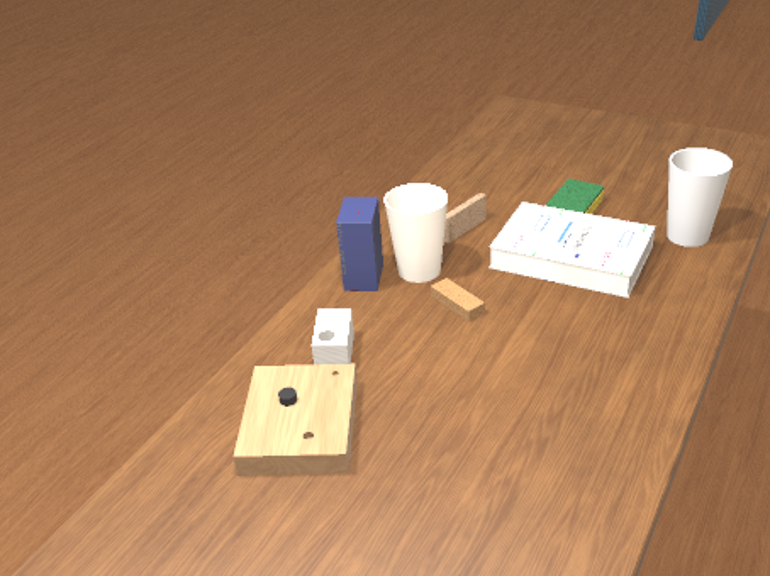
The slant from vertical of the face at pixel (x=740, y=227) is 90 degrees.
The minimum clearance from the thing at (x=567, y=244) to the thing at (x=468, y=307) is 7 centimeters.
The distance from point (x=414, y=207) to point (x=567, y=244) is 20 centimeters.
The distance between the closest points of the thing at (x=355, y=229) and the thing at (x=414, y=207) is 1 centimeter.
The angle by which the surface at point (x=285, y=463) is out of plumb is 2 degrees.
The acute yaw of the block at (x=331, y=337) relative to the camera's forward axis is 5 degrees.
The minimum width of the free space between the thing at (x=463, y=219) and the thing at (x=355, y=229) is 10 centimeters.
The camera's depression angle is 34 degrees.
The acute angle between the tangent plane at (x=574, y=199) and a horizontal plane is 0 degrees.
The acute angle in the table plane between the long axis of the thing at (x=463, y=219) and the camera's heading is 46 degrees.
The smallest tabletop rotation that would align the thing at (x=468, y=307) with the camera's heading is 34 degrees.
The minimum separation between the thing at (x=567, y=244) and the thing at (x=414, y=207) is 6 centimeters.
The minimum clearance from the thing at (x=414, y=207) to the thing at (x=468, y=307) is 3 centimeters.
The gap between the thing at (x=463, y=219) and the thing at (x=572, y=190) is 9 centimeters.
